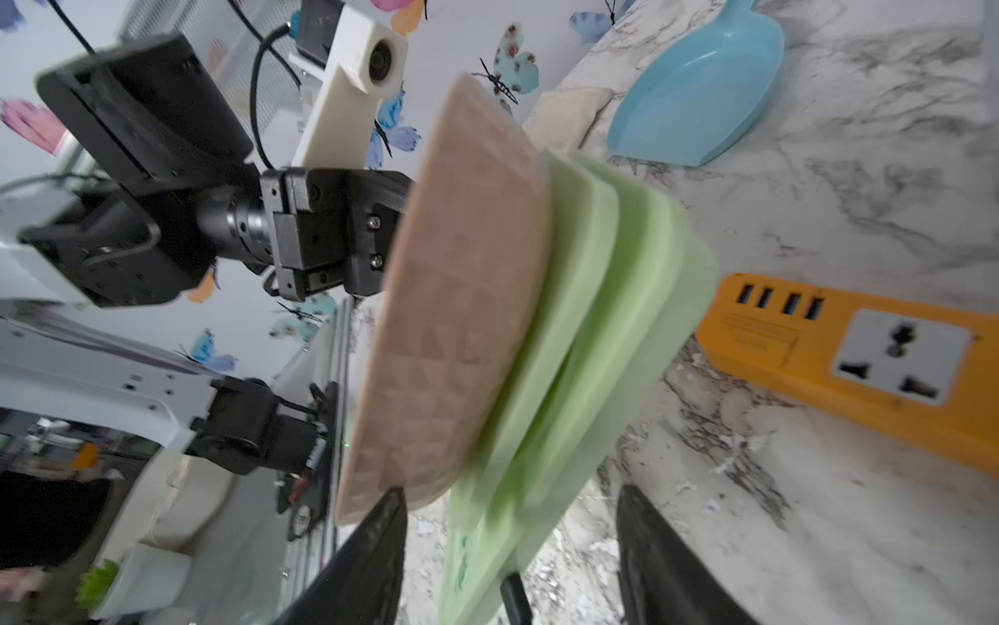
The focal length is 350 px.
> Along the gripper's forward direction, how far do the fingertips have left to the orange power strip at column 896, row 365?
6.0 cm.
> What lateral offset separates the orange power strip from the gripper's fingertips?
16.5 cm right.
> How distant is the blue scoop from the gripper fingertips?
38.0 cm.
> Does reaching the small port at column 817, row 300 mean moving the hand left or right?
Right.
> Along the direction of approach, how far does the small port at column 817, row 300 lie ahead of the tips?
9.9 cm.
